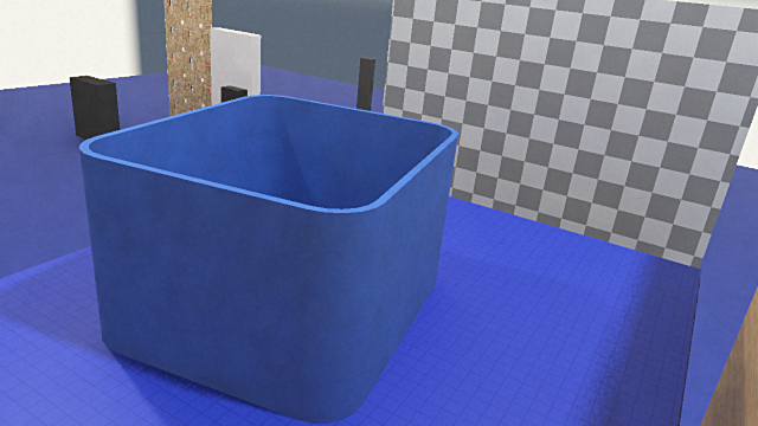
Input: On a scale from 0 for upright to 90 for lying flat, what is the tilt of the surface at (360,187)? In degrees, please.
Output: 0 deg
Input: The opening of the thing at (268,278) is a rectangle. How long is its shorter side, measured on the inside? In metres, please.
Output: 0.293 meters
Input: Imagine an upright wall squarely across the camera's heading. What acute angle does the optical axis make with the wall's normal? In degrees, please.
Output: 23 deg
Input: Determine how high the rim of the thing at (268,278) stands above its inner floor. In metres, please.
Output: 0.206 meters
